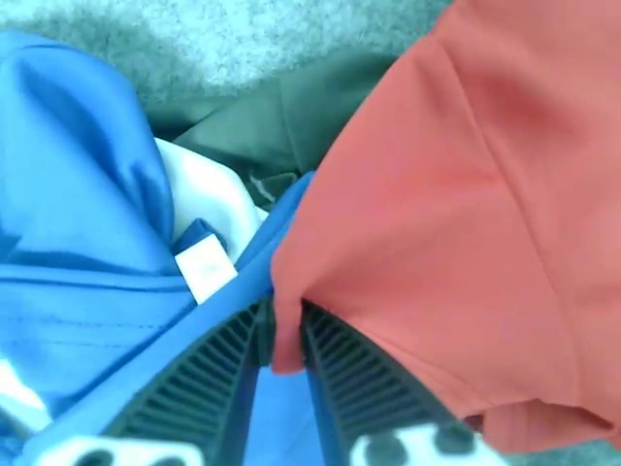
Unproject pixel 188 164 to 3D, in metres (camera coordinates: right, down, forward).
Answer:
(-0.041, -0.024, 0.150)

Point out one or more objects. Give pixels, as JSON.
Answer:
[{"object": "red shirt", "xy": [456, 194]}]

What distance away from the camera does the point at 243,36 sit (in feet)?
0.529

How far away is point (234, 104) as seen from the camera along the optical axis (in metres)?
0.152

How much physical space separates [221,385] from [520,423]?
0.139 meters

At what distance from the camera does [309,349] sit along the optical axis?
0.113m

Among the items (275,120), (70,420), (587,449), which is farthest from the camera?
(587,449)

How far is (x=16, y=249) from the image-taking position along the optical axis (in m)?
0.131

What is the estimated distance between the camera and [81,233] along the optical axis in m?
0.128

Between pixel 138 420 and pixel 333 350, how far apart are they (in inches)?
1.80

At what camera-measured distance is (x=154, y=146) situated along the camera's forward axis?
14.0 centimetres

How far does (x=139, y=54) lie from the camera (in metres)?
0.165

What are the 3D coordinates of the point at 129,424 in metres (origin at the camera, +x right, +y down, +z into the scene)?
(-0.033, 0.035, 0.080)

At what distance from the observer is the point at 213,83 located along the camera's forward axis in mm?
167

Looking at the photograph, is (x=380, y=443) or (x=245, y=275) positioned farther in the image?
(x=245, y=275)

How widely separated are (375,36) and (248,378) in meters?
0.127

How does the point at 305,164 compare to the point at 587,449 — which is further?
the point at 587,449

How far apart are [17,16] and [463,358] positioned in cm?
20.8
